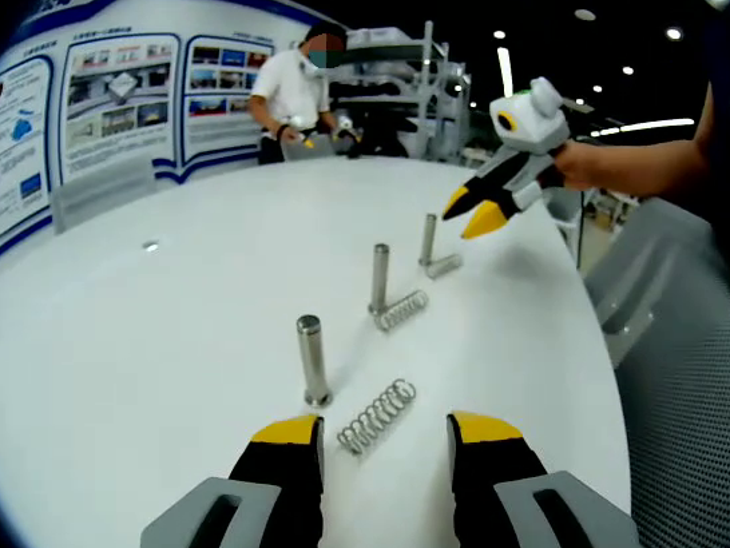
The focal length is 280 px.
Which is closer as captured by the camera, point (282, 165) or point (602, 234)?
point (282, 165)

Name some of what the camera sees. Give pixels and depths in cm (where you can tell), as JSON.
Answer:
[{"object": "table", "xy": [266, 230], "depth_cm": 40.6}, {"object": "mesh chair", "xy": [693, 396]}]

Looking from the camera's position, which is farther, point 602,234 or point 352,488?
point 602,234

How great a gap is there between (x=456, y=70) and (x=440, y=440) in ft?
12.669

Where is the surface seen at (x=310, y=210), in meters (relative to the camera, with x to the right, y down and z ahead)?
(-0.099, -0.116, 0.503)

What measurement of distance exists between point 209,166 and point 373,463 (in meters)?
2.462

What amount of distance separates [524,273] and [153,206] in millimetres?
845

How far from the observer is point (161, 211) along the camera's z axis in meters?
0.539

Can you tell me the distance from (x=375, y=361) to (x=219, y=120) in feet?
8.070

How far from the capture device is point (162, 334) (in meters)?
0.191

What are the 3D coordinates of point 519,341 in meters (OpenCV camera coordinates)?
(0.127, 0.055, 0.205)

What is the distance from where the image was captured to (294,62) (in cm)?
118.7

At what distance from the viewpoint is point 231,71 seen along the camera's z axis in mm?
1735

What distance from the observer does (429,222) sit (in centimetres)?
28.9

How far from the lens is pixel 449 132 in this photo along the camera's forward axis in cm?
314.3

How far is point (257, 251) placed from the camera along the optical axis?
33.7 centimetres

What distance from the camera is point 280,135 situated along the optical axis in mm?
1236

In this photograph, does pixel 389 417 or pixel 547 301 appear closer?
pixel 389 417
